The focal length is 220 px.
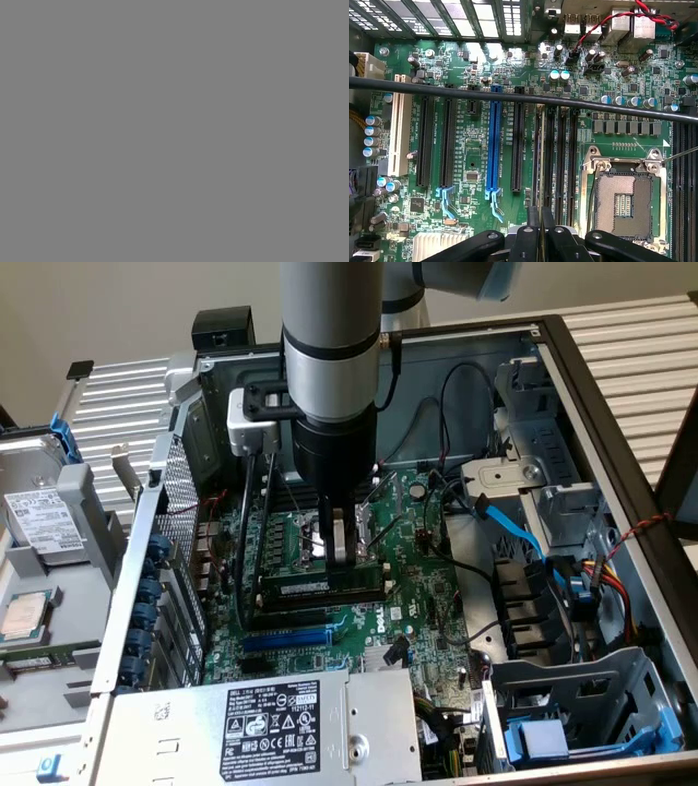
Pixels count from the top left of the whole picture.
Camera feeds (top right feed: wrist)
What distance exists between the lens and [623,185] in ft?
0.62

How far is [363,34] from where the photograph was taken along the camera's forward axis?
187mm

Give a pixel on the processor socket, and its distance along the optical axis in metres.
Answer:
[622, 204], 0.188 metres

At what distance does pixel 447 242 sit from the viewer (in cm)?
18.2

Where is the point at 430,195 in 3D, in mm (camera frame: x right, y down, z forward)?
(-82, 55, 189)

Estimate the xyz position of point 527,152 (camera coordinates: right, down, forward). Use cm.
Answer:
(0.4, 1.7, 19.1)

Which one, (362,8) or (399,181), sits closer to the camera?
(362,8)

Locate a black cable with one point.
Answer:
(513, 97)

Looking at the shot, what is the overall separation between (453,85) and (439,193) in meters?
0.09

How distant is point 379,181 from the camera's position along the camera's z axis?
18.2 centimetres

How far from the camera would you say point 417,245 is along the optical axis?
17.9 centimetres

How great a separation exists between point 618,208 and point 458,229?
0.14 metres

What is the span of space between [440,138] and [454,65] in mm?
67

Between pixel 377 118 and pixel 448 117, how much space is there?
6.5 centimetres

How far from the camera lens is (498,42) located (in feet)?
0.65

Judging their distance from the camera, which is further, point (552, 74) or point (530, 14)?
point (552, 74)

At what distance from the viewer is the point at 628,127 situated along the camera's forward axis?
0.19m

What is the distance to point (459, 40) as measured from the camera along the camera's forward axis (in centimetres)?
19.7
